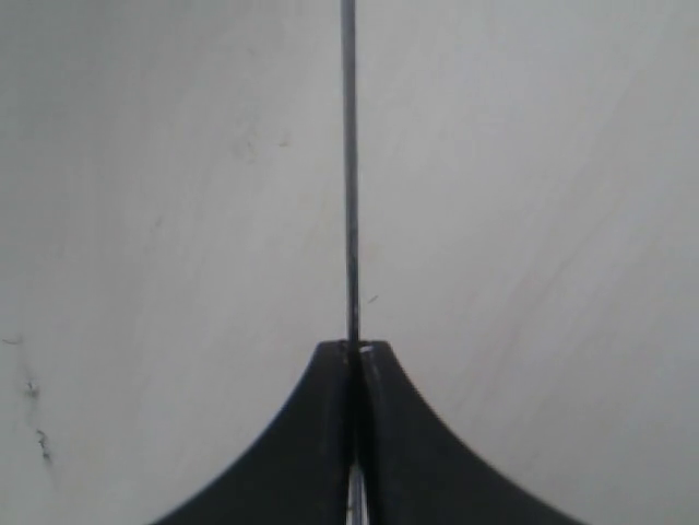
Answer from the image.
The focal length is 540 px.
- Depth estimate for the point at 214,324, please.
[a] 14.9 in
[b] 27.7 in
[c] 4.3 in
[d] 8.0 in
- d
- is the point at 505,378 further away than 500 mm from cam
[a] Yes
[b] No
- b
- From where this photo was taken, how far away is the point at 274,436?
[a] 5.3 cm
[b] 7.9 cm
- b
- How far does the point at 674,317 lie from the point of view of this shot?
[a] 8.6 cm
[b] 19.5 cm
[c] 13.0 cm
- b
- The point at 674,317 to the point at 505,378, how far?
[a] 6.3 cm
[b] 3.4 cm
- a
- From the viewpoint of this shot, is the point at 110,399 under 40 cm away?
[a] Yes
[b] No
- a
